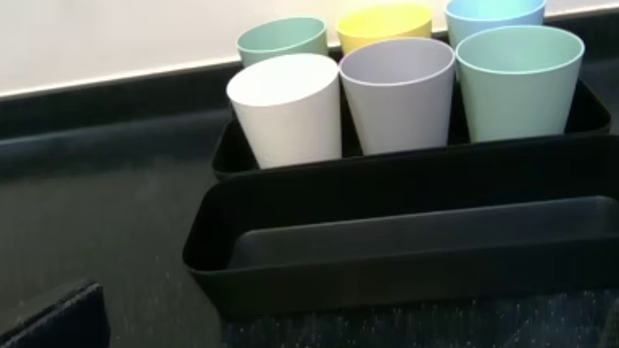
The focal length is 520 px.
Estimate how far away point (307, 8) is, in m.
0.471
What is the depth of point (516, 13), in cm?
40.3
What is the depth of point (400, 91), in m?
0.311
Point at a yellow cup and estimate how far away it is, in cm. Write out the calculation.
Pixel: (390, 20)
Edge pixels: (340, 34), (431, 15)
Apparent span = √((431 − 340)² + (34 − 15)²) = 93 px
Actual span ≈ 7.5 cm
Depth = focal length × actual span ÷ apparent span = 520 × 7.5 ÷ 93 = 41.9 cm
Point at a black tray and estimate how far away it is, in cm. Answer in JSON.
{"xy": [548, 215], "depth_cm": 32.1}
